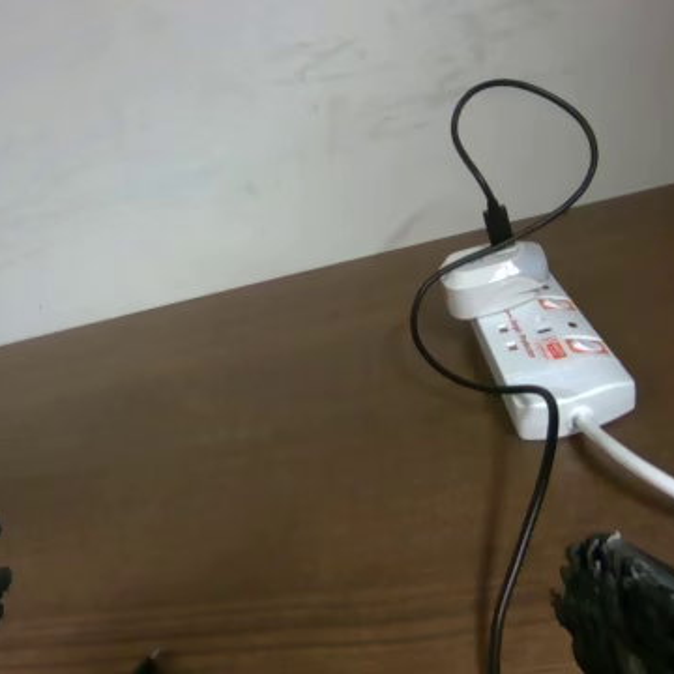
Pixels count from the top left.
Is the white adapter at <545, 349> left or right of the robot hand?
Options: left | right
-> right
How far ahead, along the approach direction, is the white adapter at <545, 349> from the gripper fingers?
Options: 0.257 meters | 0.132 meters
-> 0.257 meters
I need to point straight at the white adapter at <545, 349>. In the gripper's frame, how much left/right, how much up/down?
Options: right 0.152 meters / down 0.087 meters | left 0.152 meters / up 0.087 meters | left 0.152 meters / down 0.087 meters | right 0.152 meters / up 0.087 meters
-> right 0.152 meters / down 0.087 meters
